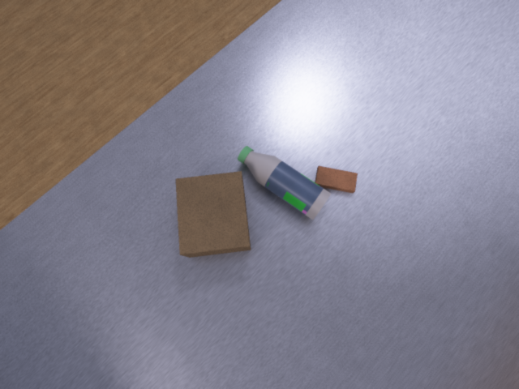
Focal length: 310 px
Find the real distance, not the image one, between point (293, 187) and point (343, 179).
10 centimeters
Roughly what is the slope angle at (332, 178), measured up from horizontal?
0°
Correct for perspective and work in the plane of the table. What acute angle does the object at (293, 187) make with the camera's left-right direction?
36°
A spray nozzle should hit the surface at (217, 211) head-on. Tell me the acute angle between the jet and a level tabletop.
90°
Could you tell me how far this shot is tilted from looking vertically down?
15°
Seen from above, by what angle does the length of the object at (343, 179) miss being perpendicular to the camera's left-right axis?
79°
